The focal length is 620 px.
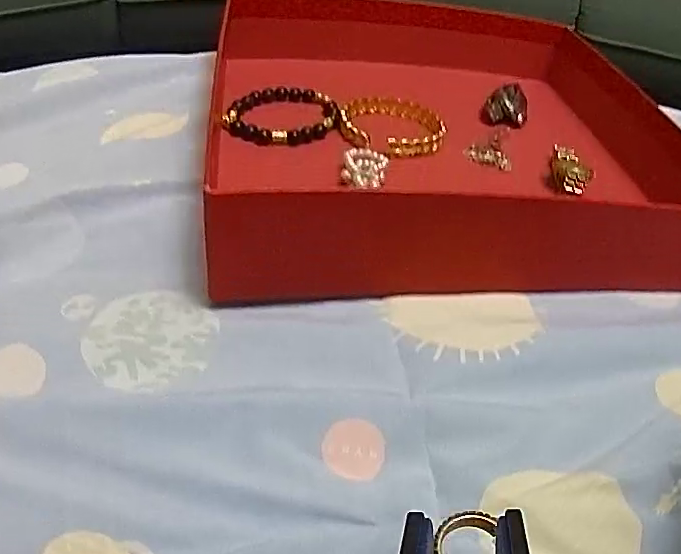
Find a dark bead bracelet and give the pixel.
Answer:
[277,118]

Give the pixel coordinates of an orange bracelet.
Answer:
[395, 126]

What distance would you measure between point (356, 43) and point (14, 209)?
0.244 meters

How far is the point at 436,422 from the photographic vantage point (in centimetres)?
19.4

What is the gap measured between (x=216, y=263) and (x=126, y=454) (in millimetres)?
71

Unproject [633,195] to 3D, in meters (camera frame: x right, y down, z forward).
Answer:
(0.164, -0.051, 0.324)

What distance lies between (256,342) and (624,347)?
0.144 metres

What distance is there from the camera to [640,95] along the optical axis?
1.073 feet

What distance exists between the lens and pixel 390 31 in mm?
400

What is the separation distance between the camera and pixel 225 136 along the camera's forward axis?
1.041 feet

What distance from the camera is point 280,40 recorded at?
39.4 centimetres

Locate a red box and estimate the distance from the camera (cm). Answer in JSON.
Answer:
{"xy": [465, 246], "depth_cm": 22.4}

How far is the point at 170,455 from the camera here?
0.179m

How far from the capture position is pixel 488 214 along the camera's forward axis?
21.5 centimetres

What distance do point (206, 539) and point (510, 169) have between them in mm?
247

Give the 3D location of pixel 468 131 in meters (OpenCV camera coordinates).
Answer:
(0.072, -0.087, 0.354)

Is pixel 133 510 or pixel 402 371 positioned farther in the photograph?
pixel 402 371

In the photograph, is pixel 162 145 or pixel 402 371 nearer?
pixel 402 371

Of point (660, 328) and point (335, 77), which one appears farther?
point (335, 77)

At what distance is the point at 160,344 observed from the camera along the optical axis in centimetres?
21.2
